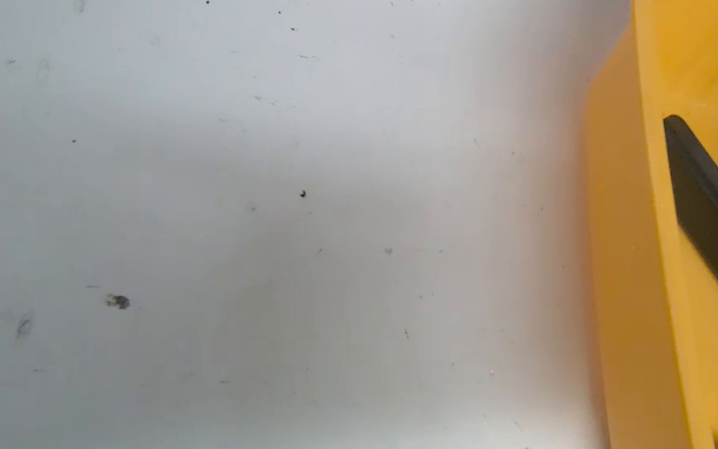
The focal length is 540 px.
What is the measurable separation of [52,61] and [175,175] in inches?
2.17

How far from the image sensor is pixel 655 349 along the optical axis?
0.152 metres

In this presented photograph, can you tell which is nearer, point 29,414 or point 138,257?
point 29,414

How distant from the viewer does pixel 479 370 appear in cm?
20.3

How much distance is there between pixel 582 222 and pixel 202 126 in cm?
16.0

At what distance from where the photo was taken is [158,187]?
212mm

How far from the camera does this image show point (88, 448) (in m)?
0.180

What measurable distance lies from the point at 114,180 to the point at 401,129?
10.4cm

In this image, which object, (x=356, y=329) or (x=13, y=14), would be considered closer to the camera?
(x=356, y=329)

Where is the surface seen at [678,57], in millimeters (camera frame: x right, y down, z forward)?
(161, -81, 248)

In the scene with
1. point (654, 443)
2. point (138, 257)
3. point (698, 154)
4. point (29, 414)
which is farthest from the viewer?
point (698, 154)

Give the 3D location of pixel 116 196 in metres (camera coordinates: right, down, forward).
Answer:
(-0.077, -0.008, 0.209)

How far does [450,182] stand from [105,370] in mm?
135

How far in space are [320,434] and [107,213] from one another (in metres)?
0.097

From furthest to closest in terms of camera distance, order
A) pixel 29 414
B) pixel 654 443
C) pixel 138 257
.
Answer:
pixel 138 257 → pixel 29 414 → pixel 654 443

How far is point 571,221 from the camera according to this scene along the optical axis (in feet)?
0.769

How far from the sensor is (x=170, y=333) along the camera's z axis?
19.4cm

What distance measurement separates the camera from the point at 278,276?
20.6cm

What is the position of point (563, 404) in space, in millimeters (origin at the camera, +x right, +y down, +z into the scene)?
(82, 68, 203)

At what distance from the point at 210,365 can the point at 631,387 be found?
140mm

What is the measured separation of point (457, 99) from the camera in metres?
0.248

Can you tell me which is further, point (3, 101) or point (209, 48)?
point (209, 48)

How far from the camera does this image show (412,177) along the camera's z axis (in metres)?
0.229
